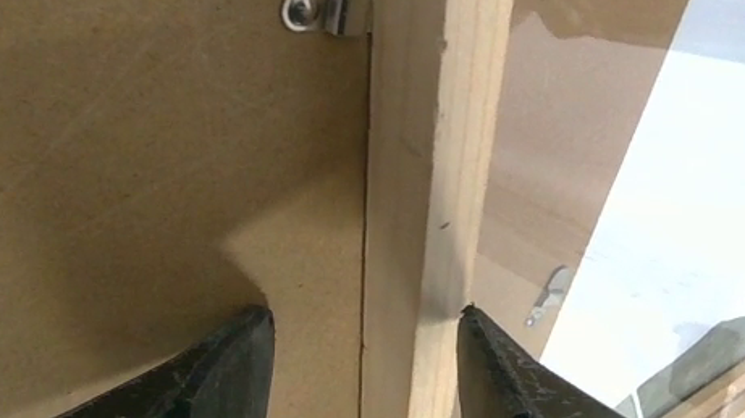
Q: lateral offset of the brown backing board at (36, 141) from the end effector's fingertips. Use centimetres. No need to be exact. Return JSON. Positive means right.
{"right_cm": -5}
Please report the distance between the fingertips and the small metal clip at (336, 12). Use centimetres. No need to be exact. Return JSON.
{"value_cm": 6}
